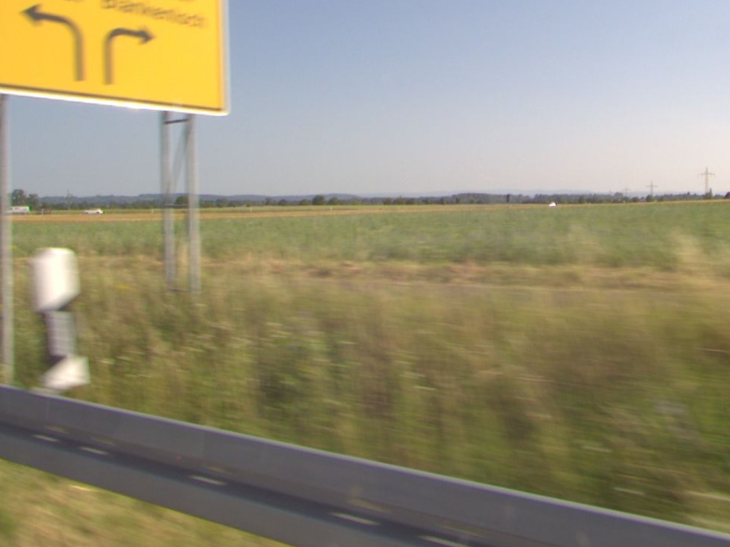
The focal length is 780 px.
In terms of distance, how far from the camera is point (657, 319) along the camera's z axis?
505 cm

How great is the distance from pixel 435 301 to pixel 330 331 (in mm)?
907

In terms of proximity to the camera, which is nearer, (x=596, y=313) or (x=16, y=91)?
(x=596, y=313)

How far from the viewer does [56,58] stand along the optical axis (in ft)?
21.7

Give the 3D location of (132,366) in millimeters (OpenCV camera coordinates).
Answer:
(-1812, 695, 6597)

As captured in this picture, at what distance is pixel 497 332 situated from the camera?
5.61 m

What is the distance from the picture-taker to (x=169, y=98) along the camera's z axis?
24.5ft

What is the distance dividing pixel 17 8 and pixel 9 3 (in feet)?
0.19

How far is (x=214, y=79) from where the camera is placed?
781 centimetres

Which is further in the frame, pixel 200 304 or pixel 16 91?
pixel 200 304

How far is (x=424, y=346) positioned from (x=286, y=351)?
99cm

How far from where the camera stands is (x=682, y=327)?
4865 millimetres

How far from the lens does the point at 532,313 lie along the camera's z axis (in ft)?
18.0

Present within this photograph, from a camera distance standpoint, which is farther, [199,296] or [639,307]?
[199,296]

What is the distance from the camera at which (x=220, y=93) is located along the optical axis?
25.8ft

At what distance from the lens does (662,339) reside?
4845 mm

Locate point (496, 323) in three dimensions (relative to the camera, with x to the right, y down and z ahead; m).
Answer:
(0.99, 0.36, 5.80)

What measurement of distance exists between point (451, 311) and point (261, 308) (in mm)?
1753

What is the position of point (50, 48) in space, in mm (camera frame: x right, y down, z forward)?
(-2508, -1754, 6589)

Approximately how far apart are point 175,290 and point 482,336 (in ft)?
12.4

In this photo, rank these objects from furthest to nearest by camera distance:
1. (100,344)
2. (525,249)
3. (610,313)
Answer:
(525,249)
(610,313)
(100,344)

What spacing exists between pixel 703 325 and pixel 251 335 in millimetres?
3647

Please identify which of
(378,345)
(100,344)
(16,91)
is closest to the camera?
(100,344)
